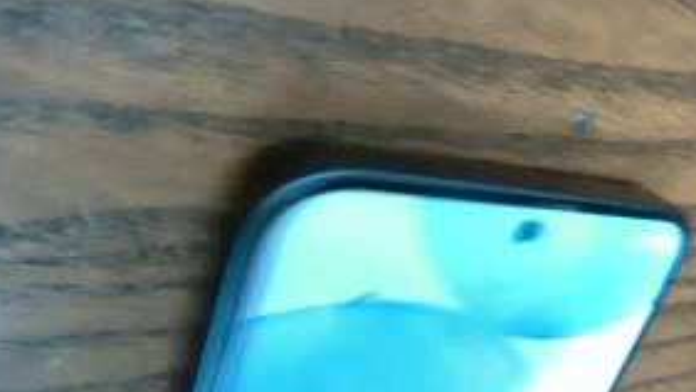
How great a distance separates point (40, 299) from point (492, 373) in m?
0.06

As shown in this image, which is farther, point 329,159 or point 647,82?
point 647,82

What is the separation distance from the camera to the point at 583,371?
12.4 cm

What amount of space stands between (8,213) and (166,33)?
0.02 metres

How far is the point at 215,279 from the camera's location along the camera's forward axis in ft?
0.30

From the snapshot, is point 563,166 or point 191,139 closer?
point 191,139

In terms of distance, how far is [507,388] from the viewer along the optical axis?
0.12 meters

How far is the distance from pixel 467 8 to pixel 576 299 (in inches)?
1.83

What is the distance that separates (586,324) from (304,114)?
57 millimetres

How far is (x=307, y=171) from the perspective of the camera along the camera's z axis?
0.09 metres

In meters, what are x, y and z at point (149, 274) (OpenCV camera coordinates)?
(-0.020, 0.009, 0.089)

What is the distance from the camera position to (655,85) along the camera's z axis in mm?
114

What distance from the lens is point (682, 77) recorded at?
0.12 meters

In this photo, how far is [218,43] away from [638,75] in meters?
0.06

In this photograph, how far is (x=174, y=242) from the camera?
0.289ft

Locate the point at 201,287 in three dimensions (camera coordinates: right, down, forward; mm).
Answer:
(-16, 10, 92)

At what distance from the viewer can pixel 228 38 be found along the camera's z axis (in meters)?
0.08

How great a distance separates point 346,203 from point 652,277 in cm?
6.0

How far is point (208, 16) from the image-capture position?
0.08 metres

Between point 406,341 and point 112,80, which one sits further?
point 406,341

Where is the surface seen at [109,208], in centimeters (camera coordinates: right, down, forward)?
(-2.3, 0.1, 8.3)
